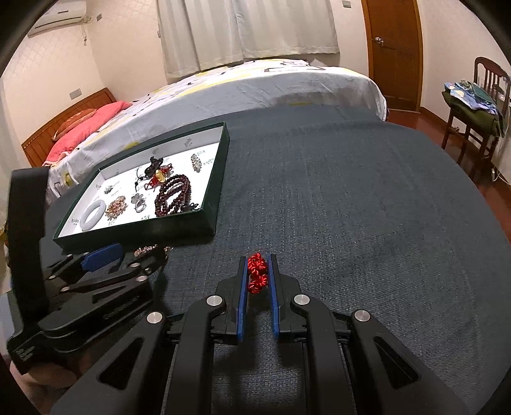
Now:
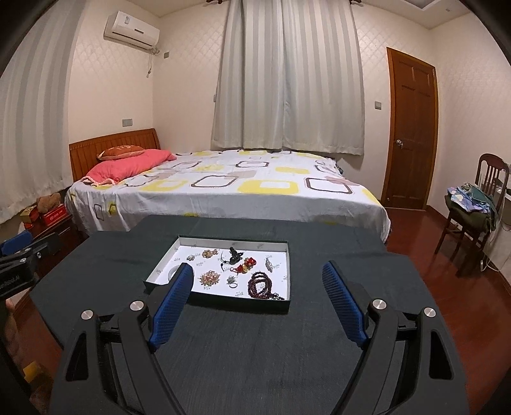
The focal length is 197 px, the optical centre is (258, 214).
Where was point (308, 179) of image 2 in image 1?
[268, 69]
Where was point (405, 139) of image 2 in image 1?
[384, 37]
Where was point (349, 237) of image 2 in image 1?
[329, 112]
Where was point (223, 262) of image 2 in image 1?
[138, 180]
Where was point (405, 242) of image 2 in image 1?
hidden
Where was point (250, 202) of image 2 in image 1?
[189, 104]
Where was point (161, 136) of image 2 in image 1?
[115, 92]
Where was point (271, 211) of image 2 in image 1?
[217, 106]
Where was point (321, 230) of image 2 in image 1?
[286, 111]
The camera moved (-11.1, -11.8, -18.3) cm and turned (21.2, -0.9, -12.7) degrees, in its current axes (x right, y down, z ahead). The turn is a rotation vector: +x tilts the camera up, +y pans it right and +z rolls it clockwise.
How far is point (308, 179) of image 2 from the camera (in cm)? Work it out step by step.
In image 1: (268, 69)
Lens distortion: too large to triangulate
Depth by eye ≈ 97.7 cm
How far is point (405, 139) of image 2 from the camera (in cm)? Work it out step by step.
In image 1: (384, 37)
Lens distortion: too large to triangulate
Depth by eye ≈ 171.7 cm
